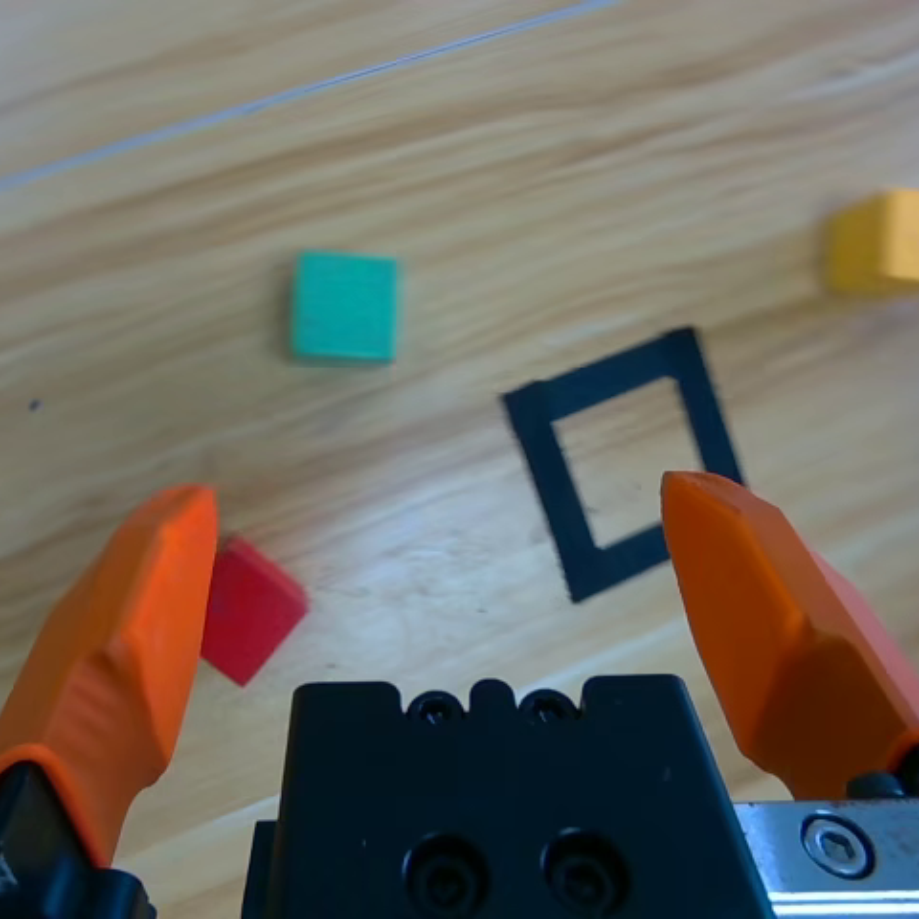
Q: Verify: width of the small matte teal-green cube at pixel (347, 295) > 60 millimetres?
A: no
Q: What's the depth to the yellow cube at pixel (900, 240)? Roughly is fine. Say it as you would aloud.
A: three hundred twenty-eight millimetres
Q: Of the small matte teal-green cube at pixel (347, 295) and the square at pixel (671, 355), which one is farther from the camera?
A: the square
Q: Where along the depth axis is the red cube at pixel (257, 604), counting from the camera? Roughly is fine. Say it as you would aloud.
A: two hundred eighty-five millimetres
